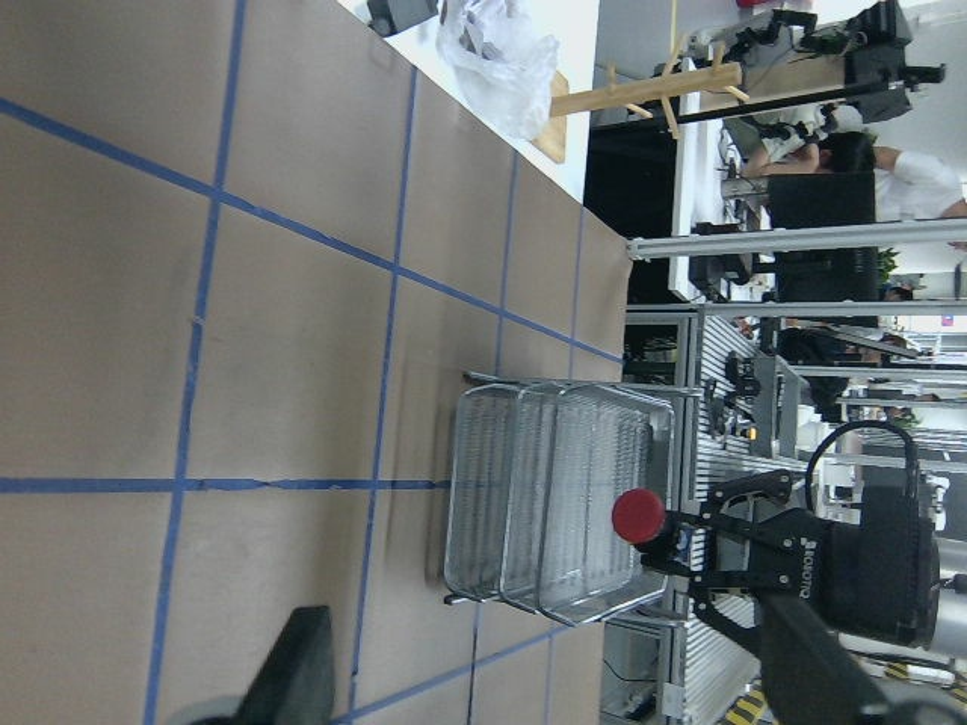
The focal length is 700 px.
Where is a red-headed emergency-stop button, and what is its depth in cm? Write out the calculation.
Position in the image: (636, 514)
Opposite edges: (612, 517), (665, 517)
Span in the image = 665 - 612 = 53 px
Physical span: about 4.6 cm
Depth = focal length * physical span / span in the image = 700 * 4.6 / 53 = 60.8 cm
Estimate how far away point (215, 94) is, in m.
0.58
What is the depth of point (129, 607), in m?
0.53
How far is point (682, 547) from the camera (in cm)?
57.6
